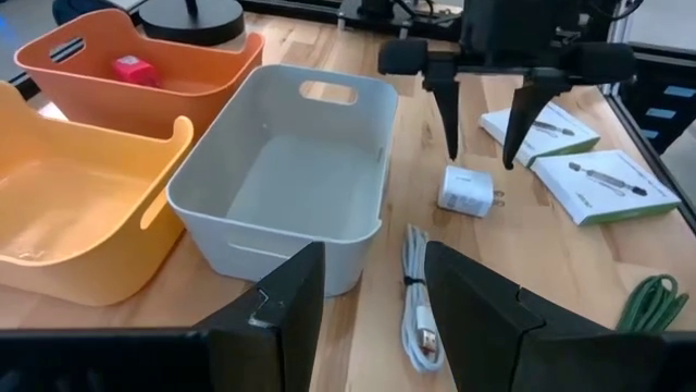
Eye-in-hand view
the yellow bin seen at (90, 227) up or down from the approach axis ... down
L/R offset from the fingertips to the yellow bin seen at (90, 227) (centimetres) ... left by 22.6
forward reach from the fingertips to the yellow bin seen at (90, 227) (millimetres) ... 166
